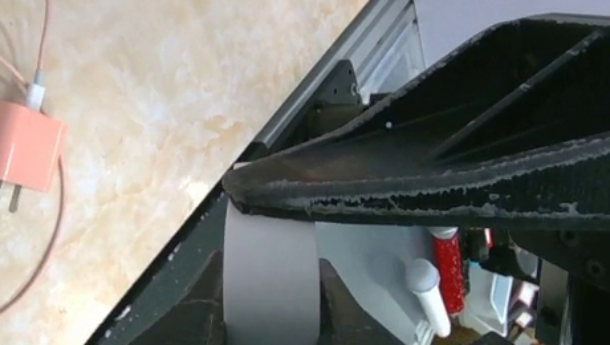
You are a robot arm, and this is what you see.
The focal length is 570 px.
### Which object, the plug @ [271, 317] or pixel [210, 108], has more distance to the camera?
Comparing pixel [210, 108] and the plug @ [271, 317], the more distant object is pixel [210, 108].

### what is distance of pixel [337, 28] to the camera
The camera sees pixel [337, 28] at a depth of 65.1 centimeters.

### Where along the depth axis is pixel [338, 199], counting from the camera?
The range from the camera to pixel [338, 199] is 9.9 centimeters.

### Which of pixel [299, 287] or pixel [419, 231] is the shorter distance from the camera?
Out of pixel [299, 287] and pixel [419, 231], closest to the camera is pixel [299, 287].

